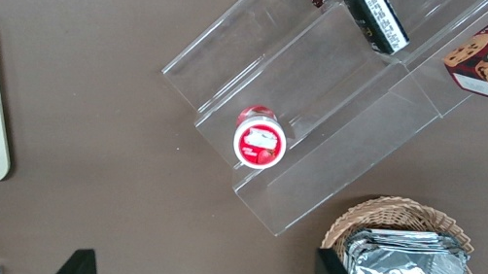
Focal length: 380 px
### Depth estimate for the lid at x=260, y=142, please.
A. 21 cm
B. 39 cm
B

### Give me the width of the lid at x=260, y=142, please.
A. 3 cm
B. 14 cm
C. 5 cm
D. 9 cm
C

